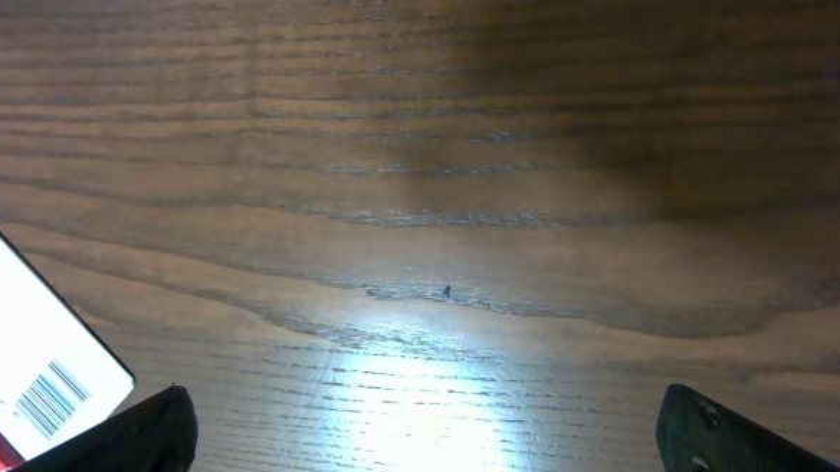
Input: Estimate the straight-line distance from the gripper tips to the barcode. Measure in centimetres. Just the number.
Output: 19.5
